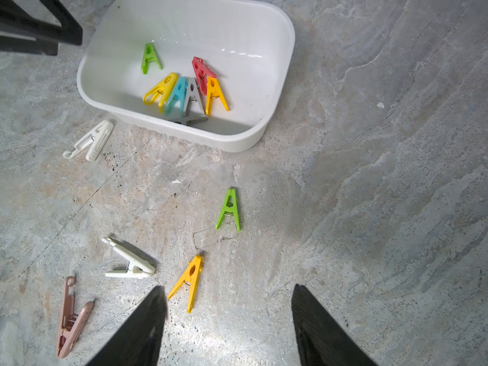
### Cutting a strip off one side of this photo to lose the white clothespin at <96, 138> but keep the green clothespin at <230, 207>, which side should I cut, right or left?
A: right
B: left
B

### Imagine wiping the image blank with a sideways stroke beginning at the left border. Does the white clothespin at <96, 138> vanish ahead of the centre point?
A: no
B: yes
B

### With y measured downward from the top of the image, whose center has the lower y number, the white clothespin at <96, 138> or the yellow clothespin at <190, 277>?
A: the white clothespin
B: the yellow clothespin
A

